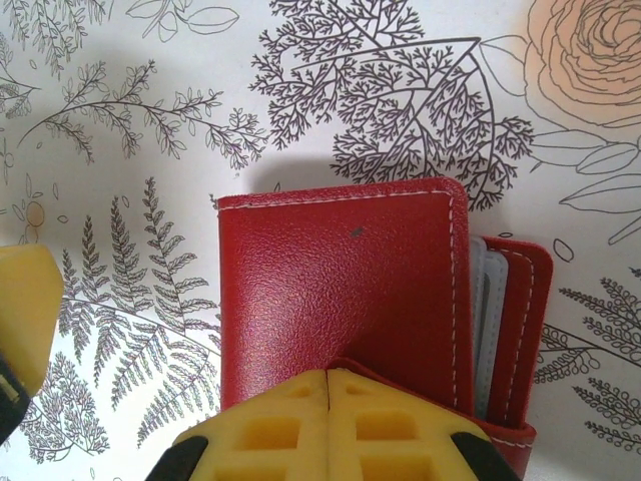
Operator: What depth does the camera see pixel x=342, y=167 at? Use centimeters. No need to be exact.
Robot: 11 centimeters
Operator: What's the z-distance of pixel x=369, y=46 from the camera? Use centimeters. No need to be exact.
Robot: 10 centimeters
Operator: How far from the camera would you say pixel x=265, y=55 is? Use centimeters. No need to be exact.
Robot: 12 centimeters
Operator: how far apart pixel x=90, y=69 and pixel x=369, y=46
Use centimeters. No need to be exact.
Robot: 11 centimeters
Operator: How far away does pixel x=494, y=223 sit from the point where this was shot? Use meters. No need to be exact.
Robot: 0.09 meters
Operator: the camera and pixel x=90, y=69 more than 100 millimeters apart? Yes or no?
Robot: Yes
